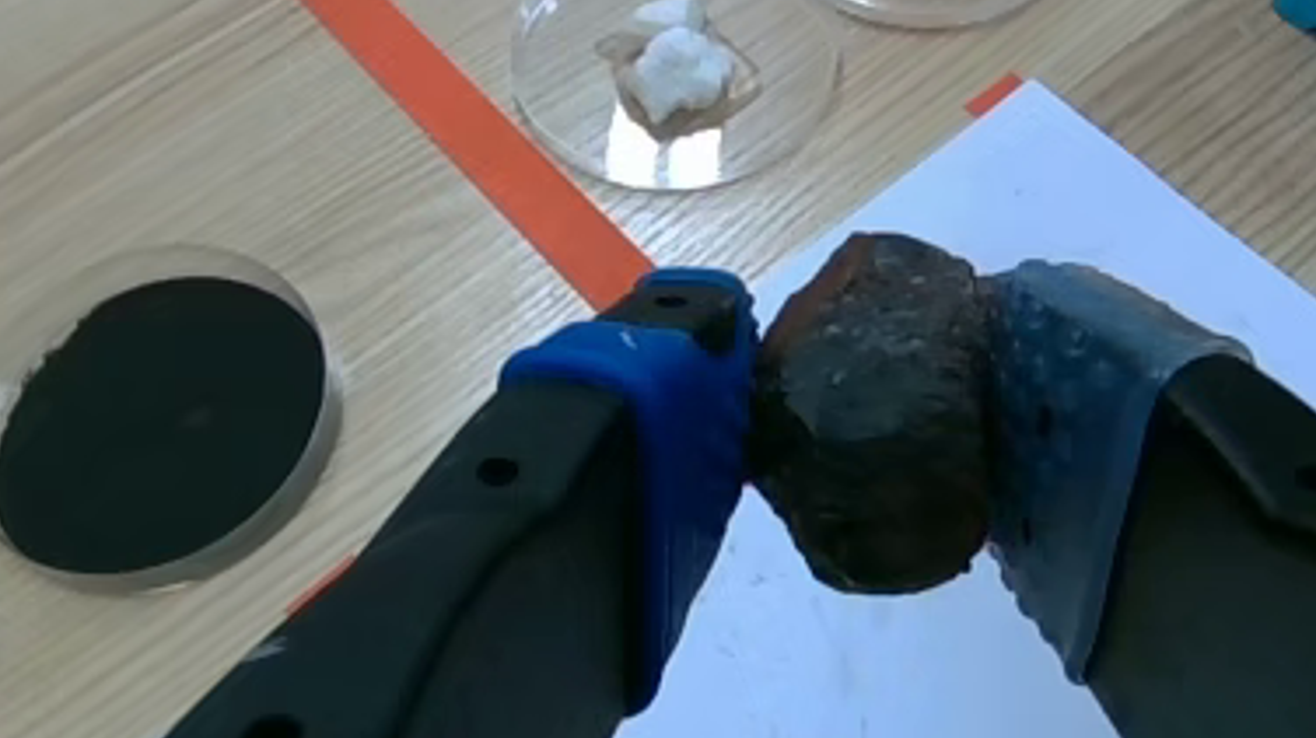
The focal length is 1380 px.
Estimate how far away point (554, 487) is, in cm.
10.0
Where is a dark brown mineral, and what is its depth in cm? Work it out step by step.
Position in the image: (869, 393)
Endpoints: (754, 414), (988, 414)
Apparent size = 988 − 754 = 234 px
Physical size ≈ 2.2 cm
Depth = focal length × physical size / apparent size = 1380 × 2.2 / 234 = 13.0 cm
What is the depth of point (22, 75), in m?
0.394
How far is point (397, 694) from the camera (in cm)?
7.7
